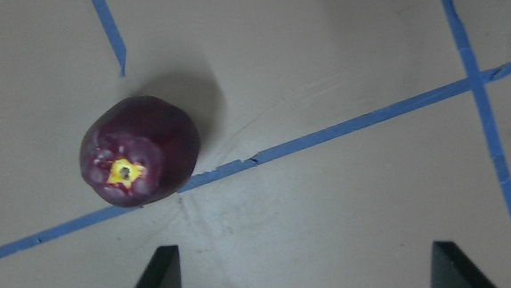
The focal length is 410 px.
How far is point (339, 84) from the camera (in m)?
0.313
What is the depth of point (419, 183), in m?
0.325
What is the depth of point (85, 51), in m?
0.320
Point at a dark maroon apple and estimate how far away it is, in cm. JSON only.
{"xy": [141, 148], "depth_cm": 25.5}
